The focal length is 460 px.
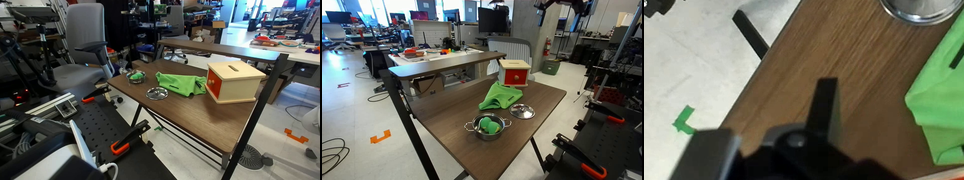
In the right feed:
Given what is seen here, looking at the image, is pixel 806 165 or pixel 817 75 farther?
pixel 817 75

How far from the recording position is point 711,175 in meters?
0.108

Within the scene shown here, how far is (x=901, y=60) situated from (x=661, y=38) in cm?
83.5

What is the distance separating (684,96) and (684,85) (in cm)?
3.1

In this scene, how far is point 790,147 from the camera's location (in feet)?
0.386

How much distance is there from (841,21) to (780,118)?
12.3cm

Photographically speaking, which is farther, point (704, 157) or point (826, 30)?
point (826, 30)

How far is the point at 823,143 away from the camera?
0.120 m

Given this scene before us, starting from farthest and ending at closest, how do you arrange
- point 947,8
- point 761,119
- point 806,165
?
1. point 761,119
2. point 947,8
3. point 806,165

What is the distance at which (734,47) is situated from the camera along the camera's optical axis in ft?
3.817

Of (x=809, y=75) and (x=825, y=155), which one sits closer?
(x=825, y=155)

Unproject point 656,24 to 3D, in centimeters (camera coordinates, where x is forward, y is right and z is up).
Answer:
(115.9, -34.4, 15.9)

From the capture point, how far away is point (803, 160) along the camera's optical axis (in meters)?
0.113

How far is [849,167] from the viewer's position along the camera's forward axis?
0.334ft

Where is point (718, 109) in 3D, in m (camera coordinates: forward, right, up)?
(1.239, -0.213, -0.046)

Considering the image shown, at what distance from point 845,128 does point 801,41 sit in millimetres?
109

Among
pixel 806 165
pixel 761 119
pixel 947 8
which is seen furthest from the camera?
pixel 761 119

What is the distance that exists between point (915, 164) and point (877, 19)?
17.7 centimetres

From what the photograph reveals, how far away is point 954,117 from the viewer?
47.2 cm

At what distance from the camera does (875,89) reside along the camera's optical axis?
480 mm

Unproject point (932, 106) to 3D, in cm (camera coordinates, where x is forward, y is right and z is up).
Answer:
(47.4, 13.6, -1.9)

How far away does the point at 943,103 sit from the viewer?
47.1 cm

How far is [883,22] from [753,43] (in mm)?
497
